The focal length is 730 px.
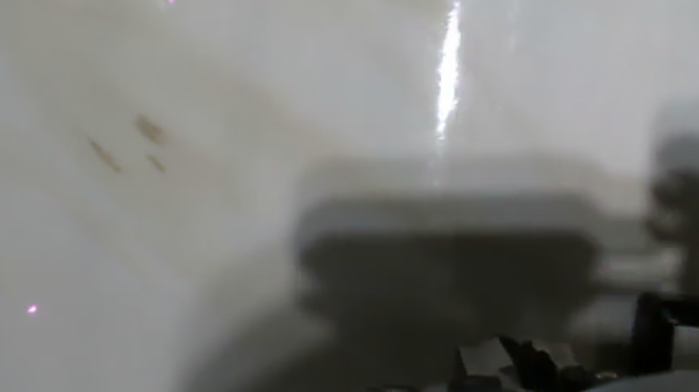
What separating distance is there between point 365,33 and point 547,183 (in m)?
0.075

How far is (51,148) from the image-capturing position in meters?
0.241

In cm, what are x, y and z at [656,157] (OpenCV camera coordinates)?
(9.7, -1.2, 22.8)

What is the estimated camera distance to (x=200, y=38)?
0.235 m

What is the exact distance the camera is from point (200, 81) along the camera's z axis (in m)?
0.236

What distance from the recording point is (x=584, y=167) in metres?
0.230

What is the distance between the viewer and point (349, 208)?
236 mm

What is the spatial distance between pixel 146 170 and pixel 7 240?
5.1cm

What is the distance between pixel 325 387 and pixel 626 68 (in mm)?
141

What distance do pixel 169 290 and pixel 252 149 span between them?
5.4cm

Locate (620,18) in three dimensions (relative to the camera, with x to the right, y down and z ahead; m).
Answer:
(0.084, -0.055, 0.225)

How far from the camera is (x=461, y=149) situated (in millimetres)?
232

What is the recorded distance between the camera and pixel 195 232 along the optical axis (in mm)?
240

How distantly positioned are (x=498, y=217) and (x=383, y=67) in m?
0.061

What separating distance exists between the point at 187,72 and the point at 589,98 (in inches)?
5.01

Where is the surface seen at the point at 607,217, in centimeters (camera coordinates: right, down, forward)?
(8.2, 0.7, 23.1)

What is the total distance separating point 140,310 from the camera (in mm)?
244

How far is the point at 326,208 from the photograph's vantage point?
9.32 inches
